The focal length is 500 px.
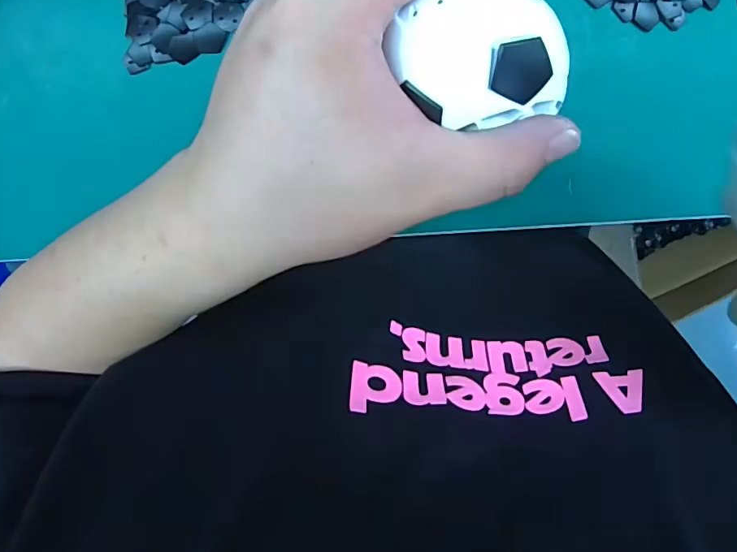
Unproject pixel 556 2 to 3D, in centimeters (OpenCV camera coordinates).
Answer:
(10.8, -15.7, 24.1)

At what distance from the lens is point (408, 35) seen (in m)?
0.13

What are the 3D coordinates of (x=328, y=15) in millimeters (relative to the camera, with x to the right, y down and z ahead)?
(-11, -65, 113)

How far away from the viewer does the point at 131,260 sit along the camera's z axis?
16.5cm

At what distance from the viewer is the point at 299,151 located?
128 millimetres

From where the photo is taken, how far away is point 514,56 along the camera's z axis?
0.381 ft

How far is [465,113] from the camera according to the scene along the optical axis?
0.428 feet

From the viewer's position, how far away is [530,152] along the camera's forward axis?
13.6 centimetres

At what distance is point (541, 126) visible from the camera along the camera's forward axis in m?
0.14

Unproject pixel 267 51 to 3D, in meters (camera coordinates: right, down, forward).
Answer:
(-0.027, -0.059, 0.121)

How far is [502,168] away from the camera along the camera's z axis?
0.14 meters

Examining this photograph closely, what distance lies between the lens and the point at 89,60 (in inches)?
9.93
